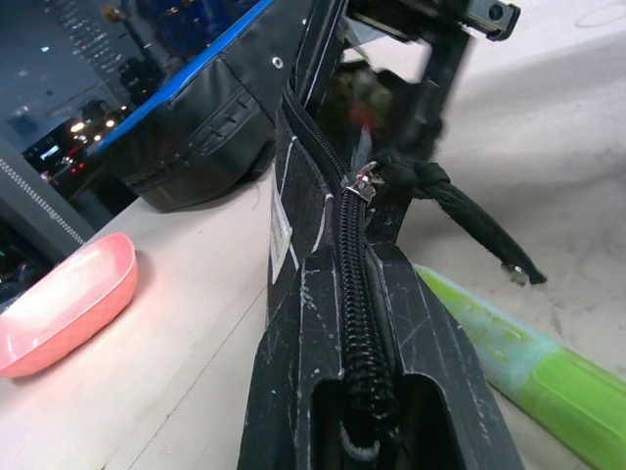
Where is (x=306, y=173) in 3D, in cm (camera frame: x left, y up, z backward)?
(0.2, 2.0, -12.0)

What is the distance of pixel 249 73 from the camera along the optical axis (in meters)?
0.412

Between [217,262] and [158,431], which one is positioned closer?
[158,431]

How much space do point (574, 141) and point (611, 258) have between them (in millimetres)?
98

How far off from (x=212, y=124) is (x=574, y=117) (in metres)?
0.304

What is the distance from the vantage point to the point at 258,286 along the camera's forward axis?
28.4cm

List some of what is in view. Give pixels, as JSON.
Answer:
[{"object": "grid pouch", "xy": [323, 246]}]

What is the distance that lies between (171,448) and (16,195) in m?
1.090

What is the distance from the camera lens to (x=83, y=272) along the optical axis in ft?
1.345

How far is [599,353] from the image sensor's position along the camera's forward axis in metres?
0.135

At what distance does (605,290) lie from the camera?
6.01 inches

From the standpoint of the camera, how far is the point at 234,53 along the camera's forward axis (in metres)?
0.400

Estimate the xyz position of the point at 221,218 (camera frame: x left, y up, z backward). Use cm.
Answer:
(10.0, 2.1, -42.0)

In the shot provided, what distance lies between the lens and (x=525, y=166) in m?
0.232

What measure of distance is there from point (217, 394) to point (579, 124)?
0.273m

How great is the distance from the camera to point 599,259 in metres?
0.164

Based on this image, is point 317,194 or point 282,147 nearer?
point 317,194

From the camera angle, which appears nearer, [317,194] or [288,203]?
[317,194]
